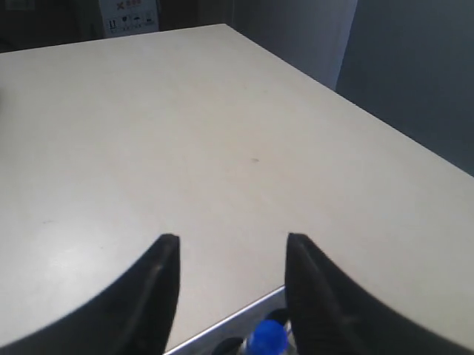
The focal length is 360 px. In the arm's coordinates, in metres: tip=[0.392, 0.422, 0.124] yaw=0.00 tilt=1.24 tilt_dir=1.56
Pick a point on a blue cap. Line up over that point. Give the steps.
Blue cap: pixel (269, 339)
Where the gripper would land: (227, 341)
Gap right in the image: about 0.013 m
Gap up in the image: about -0.015 m
Image right, in the arm's axes = (cos(yaw), sin(yaw)) = (cos(0.00), sin(0.00)) = (1.000, 0.000)
Image up, in the arm's axes = (-sin(yaw), cos(yaw)) = (0.000, 1.000)
Move = gap right * image right + gap up * image up = 0.013 * (1.000, 0.000) + (-0.015) * (0.000, 1.000) = (0.013, -0.015) m
Goal = tip + move = (0.392, 0.422) + (0.013, -0.015) = (0.405, 0.407) m
Distance to move = sqrt(0.013^2 + (-0.015)^2) = 0.01985 m
Already lined up (within 0.02 m)? 0.01985 < 0.02, so yes
